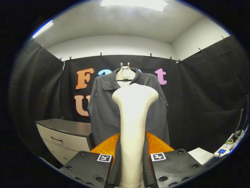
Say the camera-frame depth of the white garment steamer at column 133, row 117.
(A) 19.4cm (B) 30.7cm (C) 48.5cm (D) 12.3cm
(D)

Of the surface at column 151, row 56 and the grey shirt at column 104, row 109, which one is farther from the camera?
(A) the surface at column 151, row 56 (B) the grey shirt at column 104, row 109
(A)

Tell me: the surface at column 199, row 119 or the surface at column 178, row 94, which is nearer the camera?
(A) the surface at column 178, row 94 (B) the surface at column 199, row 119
(B)

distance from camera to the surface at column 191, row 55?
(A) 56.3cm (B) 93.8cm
(B)

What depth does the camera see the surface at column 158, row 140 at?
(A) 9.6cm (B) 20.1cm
(A)

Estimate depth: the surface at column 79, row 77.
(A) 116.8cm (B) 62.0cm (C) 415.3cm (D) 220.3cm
(A)

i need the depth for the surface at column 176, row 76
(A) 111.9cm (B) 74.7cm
(A)

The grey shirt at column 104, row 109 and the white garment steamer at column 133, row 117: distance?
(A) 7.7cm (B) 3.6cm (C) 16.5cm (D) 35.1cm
(D)

